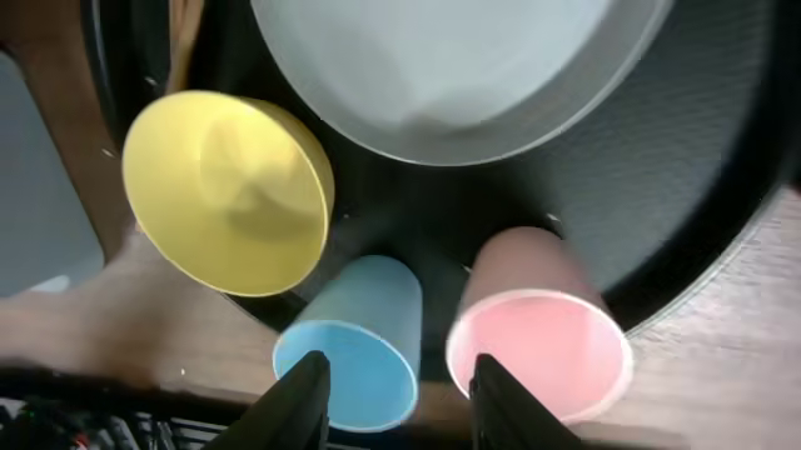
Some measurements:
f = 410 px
Where the blue cup seen at 359,324 is the reference, is the pink cup seen at 538,283 right or left of it in the photo? Answer in JSON.
=> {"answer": "right"}
To reach the round black tray seen at 648,185, which vertical direction in the picture must the blue cup seen at 359,324 travel? Answer in JSON.
=> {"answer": "up"}
Are my jaws positioned on the left of the round black tray seen at 648,185? Answer in JSON.
=> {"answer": true}
Which direction in the image, down or up, should the pink cup seen at 538,283 be moved toward the round black tray seen at 648,185? Answer in JSON.
=> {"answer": "up"}
After the gripper moves 0.22 m in its pointing direction, are the fingertips short of the point level with the round black tray seen at 648,185? Answer in JSON.
=> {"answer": false}
